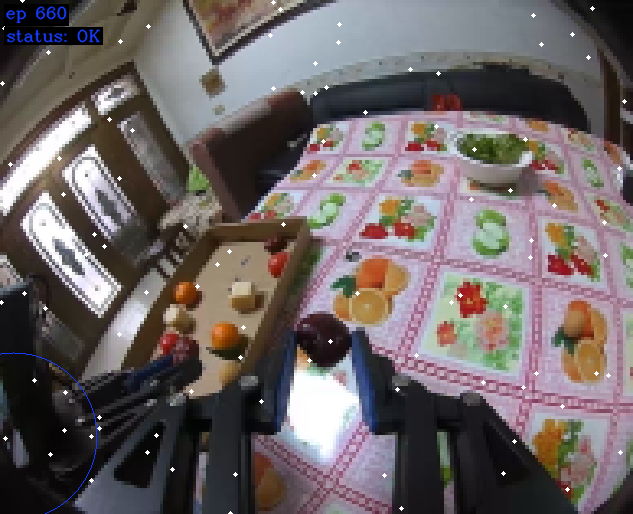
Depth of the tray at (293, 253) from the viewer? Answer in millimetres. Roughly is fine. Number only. 281
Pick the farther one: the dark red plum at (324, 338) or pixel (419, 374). pixel (419, 374)
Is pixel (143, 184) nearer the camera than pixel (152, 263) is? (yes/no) no
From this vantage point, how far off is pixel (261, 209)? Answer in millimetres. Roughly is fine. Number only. 458
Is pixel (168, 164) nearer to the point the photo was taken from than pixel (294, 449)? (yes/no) no
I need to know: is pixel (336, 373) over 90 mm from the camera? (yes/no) yes
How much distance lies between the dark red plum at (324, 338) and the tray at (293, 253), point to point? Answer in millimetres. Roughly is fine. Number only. 180
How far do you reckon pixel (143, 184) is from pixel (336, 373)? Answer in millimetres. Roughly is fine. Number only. 3253
